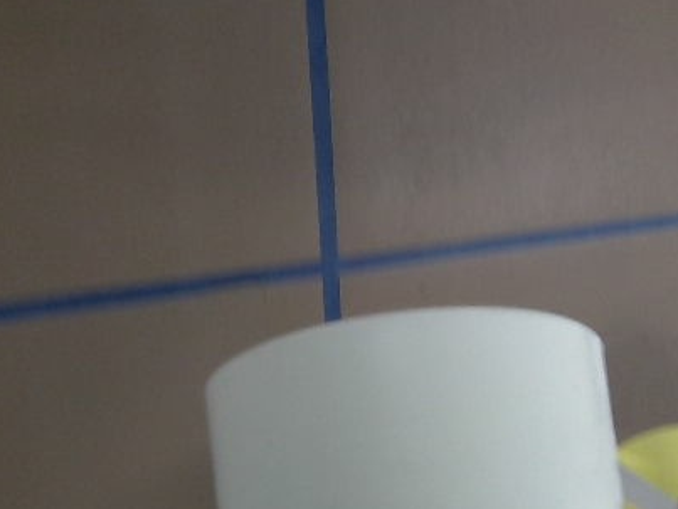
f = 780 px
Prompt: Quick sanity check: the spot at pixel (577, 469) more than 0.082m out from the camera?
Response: yep

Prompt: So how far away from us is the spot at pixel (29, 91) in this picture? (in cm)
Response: 35.7cm

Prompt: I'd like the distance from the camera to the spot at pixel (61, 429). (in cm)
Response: 39.5cm

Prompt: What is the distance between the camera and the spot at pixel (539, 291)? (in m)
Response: 0.484m

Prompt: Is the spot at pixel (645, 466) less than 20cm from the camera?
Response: nope

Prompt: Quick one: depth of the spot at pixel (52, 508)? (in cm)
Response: 40.2cm

